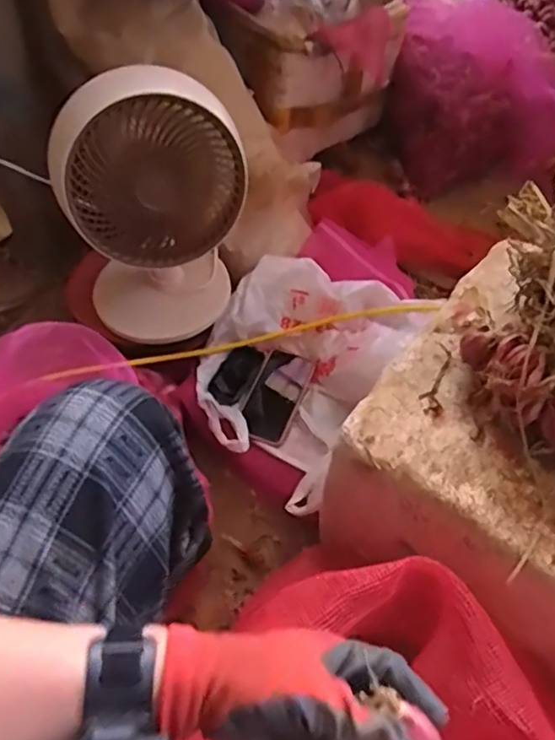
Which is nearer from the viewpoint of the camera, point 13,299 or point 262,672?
point 262,672

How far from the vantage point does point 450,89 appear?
4.452ft

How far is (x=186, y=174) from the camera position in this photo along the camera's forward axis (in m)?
0.784

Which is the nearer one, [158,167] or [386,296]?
[158,167]

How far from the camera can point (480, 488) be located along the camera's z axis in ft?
1.905

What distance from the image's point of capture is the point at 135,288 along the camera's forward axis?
98.9 cm

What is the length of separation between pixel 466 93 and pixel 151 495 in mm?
1249

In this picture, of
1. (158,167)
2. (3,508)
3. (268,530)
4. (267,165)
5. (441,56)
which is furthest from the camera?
(441,56)

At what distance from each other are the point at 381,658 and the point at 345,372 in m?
0.574

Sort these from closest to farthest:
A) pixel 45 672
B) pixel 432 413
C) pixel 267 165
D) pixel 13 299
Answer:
1. pixel 45 672
2. pixel 432 413
3. pixel 267 165
4. pixel 13 299

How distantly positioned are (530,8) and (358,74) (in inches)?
26.60

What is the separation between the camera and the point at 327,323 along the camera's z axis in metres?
1.006

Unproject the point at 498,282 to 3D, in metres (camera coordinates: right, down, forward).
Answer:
(0.272, -0.108, 0.753)

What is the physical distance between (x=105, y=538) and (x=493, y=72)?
1388 mm

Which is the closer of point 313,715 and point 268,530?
point 313,715

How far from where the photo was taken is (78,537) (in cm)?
43.2

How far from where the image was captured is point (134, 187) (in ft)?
2.563

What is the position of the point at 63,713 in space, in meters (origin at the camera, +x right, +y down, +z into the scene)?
(-0.114, 0.183, 0.332)

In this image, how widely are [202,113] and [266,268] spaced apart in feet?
1.026

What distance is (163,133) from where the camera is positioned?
746 millimetres

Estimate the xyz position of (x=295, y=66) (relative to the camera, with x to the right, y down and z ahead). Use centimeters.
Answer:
(3.4, -56.1, 114.4)

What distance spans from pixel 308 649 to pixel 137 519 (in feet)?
0.525

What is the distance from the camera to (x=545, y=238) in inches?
22.03
